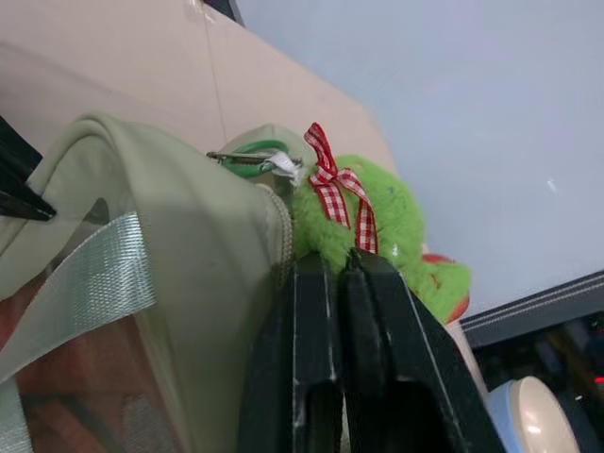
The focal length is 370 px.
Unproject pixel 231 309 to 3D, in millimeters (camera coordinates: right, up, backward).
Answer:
(-15, -19, -84)

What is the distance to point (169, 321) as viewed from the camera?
0.248ft

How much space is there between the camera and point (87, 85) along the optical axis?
27.1 cm

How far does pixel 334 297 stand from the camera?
2.86 inches

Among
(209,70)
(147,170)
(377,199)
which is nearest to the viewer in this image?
(147,170)

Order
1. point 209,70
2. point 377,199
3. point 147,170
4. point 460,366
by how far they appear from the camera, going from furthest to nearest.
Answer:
point 209,70 → point 377,199 → point 147,170 → point 460,366

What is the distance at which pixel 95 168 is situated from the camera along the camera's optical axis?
0.096 meters

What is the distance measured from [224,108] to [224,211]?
319 mm

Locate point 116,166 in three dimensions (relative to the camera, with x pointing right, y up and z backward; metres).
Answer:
(-0.042, 0.014, -0.087)

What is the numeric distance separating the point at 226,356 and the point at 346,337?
2.9cm

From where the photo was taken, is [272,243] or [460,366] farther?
[272,243]

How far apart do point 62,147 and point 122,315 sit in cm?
5.8

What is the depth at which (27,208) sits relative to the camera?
118mm

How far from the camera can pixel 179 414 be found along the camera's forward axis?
7.2cm

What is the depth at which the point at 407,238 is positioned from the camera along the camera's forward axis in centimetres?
11.6

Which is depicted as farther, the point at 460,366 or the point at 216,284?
the point at 216,284

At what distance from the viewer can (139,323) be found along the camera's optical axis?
7.7 centimetres

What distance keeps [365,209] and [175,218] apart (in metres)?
0.051

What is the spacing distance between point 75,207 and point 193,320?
0.065m

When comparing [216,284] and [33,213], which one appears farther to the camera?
[33,213]

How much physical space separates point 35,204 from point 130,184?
61 mm

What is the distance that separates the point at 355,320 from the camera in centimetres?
6.6

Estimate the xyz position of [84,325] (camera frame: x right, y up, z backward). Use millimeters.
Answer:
(-44, -21, -76)
